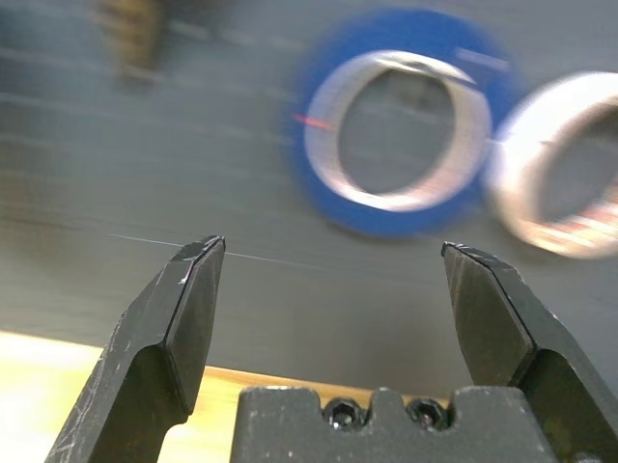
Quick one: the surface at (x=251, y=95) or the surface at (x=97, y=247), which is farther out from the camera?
The surface at (x=97, y=247)
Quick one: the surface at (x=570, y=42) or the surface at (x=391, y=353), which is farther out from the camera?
The surface at (x=391, y=353)
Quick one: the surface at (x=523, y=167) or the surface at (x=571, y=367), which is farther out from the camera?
The surface at (x=523, y=167)
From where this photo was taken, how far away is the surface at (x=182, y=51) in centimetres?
20.1 cm
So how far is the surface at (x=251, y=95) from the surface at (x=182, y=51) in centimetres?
4.2 cm
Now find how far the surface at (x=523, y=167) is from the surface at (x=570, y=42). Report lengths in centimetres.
6.2 cm
